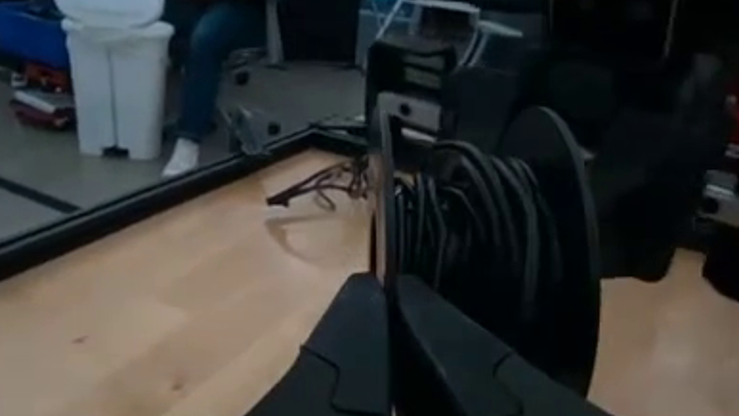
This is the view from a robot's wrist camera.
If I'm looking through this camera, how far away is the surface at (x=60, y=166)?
101.6 inches
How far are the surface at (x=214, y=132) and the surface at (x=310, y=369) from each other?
120.9 inches
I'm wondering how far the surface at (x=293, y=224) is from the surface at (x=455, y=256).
16.5 inches
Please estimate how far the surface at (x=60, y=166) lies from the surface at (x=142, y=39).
25.7 inches
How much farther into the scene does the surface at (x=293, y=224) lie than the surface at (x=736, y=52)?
12.3 inches
